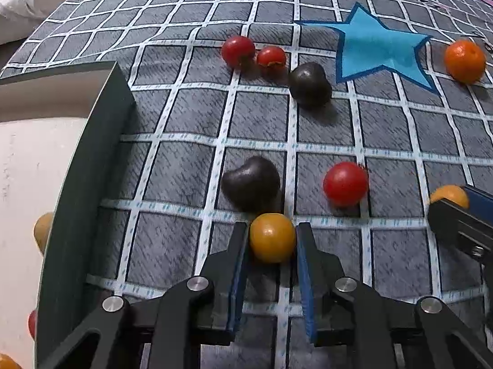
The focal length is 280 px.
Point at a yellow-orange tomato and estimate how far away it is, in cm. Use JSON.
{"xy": [272, 237], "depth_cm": 10.9}
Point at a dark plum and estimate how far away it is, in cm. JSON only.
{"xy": [252, 185], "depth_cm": 12.2}
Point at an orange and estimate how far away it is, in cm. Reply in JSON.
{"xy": [465, 61], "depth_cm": 17.7}
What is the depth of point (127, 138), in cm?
15.2
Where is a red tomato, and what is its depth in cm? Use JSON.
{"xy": [346, 183], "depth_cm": 12.6}
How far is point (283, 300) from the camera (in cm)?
11.3
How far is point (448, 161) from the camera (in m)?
0.15
